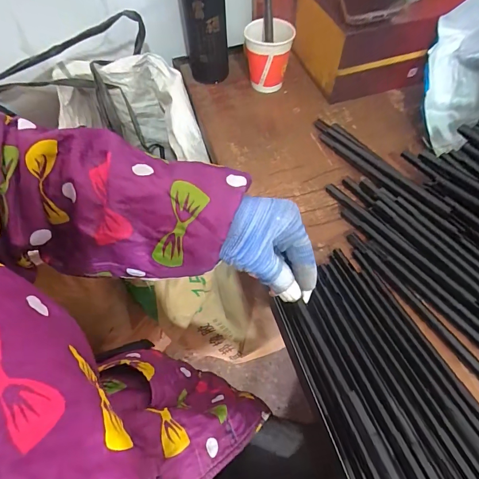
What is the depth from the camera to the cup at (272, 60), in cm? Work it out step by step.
Edges: (276, 17), (257, 91)
Real size parallel to the image plane ≈ 12.2 cm
Size in pixels = √((276 − 257)² + (91 − 17)²) = 76 px
Focal length ≈ 330 px
Depth = focal length × real size / size in pixels = 330 × 12.2 / 76 = 53.0 cm
